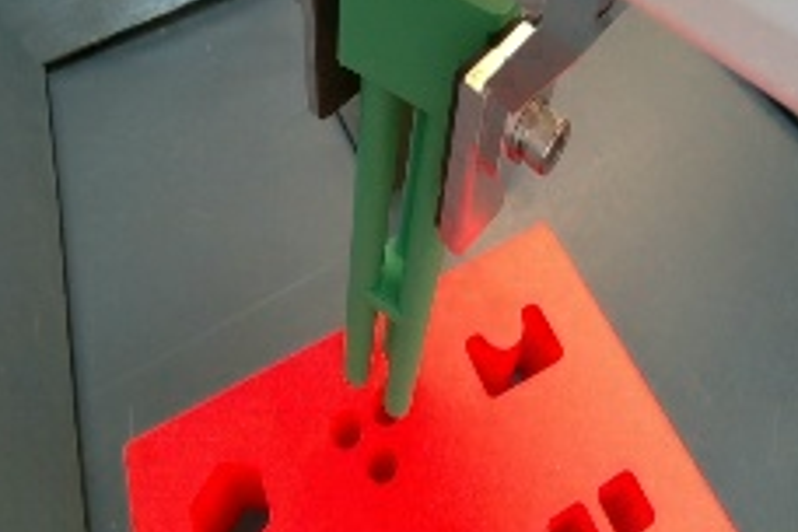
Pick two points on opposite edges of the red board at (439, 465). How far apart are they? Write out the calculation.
Real span: about 24.9 cm
Endpoints: (127, 465), (691, 465)
Apparent span = 691 - 127 = 564 px
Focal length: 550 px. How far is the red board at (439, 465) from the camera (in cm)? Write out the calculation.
Depth = focal length * real span / apparent span = 550 * 24.9 / 564 = 24.3 cm
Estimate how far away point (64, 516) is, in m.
0.275
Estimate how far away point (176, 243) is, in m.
0.371
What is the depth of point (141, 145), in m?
0.417
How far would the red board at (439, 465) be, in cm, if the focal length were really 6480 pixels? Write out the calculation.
Depth = focal length * real span / apparent span = 6480 * 24.9 / 564 = 286.1 cm
